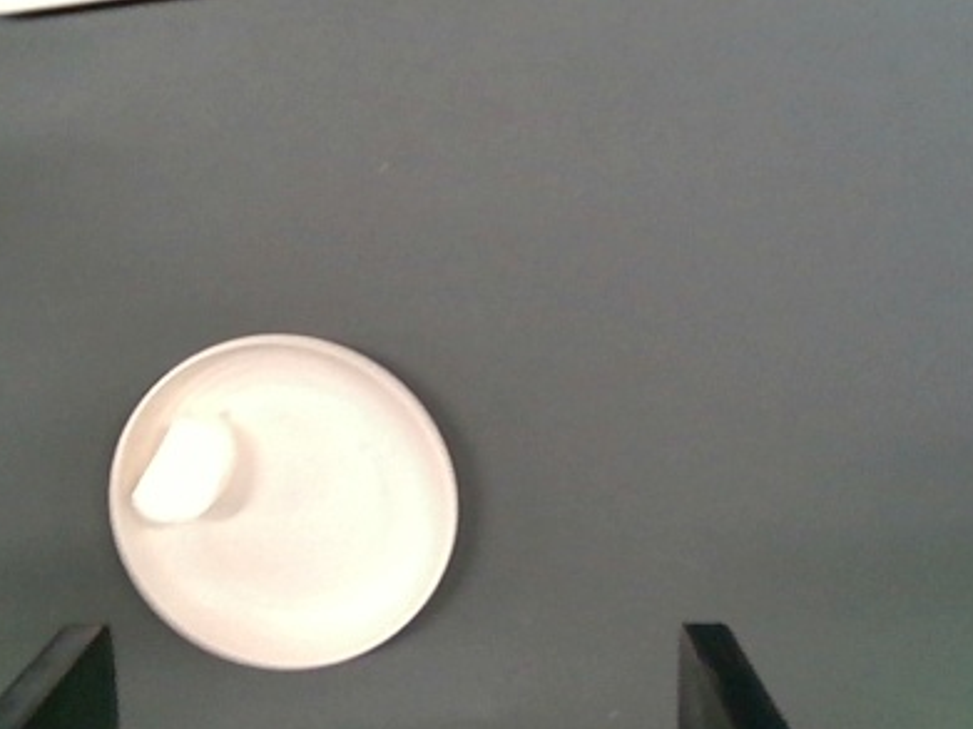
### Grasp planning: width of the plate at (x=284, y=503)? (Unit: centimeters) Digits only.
20.4

